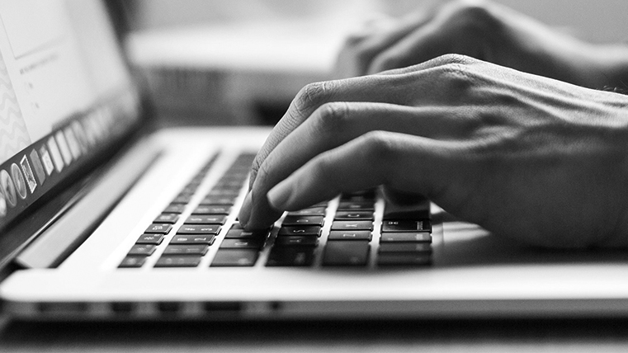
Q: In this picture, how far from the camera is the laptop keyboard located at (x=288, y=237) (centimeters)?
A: 43.2 centimeters
